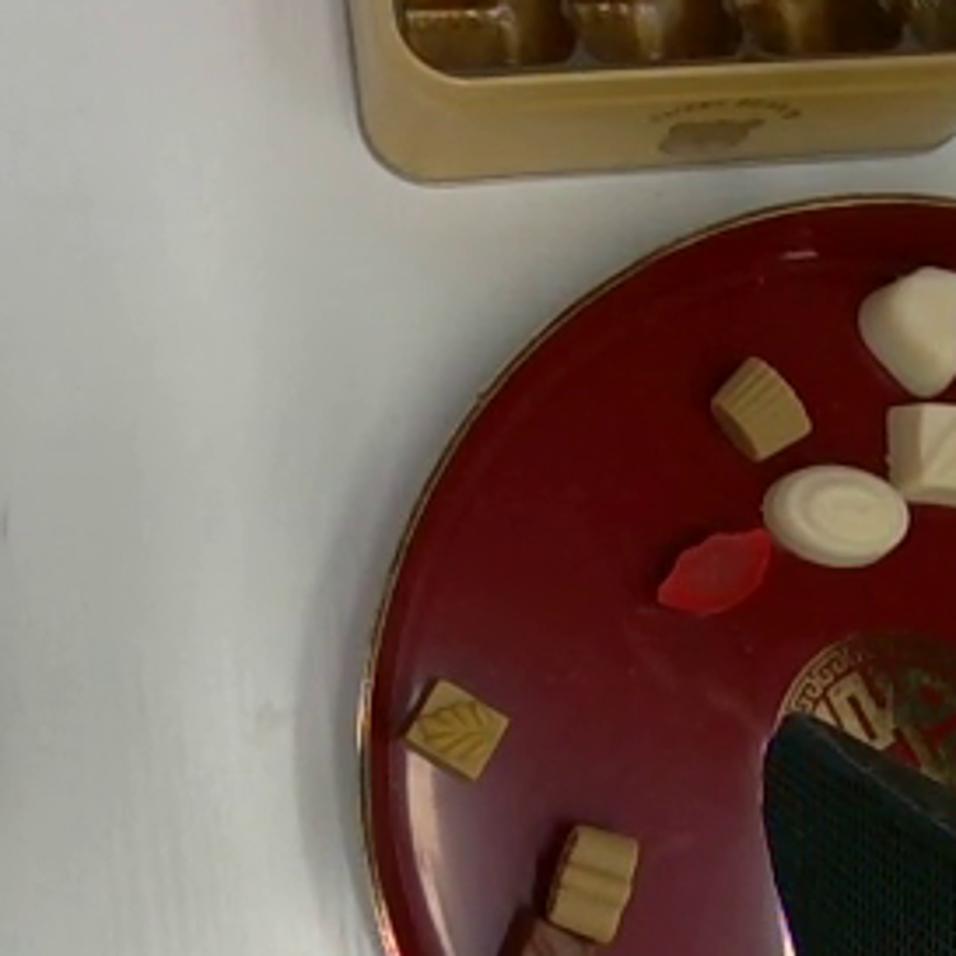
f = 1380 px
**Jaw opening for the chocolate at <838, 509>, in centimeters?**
2.6 centimeters.

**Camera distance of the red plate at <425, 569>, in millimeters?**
359 millimeters.

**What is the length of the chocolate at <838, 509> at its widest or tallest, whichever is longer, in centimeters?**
3.9 centimeters.

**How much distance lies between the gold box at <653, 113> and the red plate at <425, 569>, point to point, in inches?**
5.1 inches.

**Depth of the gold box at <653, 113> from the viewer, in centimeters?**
35.0 centimeters.

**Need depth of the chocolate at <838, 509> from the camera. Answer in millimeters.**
368 millimeters.

